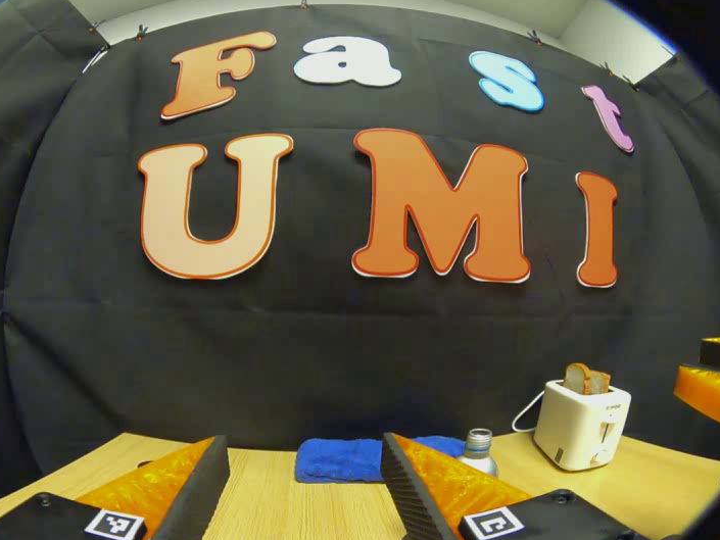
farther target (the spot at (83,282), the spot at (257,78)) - The spot at (257,78).
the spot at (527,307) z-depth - 596 mm.
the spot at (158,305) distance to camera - 526 mm.
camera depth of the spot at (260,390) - 547 mm.
